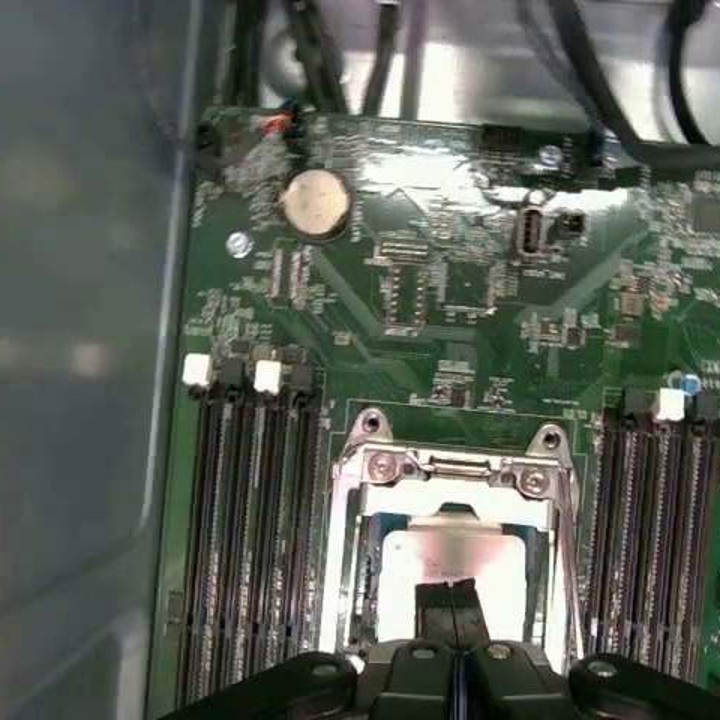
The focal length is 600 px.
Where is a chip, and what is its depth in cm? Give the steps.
Pixel: (708, 209)
Edge pixels: (711, 195), (711, 233)
Apparent span = 233 − 195 = 38 px
True span ≈ 1.2 cm
Depth = focal length × true span / apparent span = 600 × 1.2 / 38 = 18.9 cm
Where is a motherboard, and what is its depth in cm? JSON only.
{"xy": [509, 360], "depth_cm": 18.5}
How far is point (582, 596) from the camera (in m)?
0.182
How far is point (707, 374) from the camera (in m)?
0.185
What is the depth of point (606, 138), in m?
0.167
